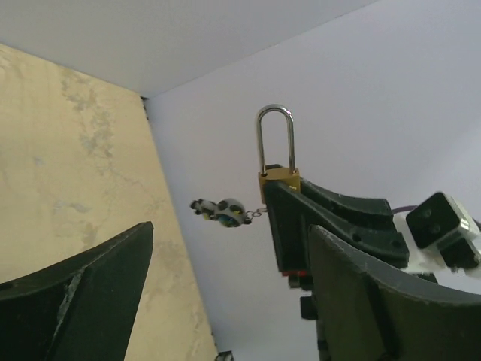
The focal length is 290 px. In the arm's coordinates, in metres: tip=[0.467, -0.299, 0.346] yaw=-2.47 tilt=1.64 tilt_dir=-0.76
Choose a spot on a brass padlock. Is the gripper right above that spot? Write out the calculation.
Brass padlock: pixel (289, 176)
Spot straight below the gripper: left of the picture
Offset right in the picture ≈ 0.034 m
Offset up in the picture ≈ 0.066 m
Picture right, in the arm's axes = (cos(yaw), sin(yaw)) = (cos(-2.47), sin(-2.47)) = (-0.783, -0.622)
Picture up, in the arm's axes = (-sin(yaw), cos(yaw)) = (0.622, -0.783)
Move = offset right × picture right + offset up × picture up = 0.034 × (-0.783, -0.622) + 0.066 × (0.622, -0.783) = (0.014, -0.073) m
Target = tip + move = (0.467, -0.299) + (0.014, -0.073) = (0.481, -0.372) m
Length of the move = √(0.014² + (-0.073)²) = 0.074 m
Lined up (within 0.02 m)? 0.074 ≥ 0.02, so no
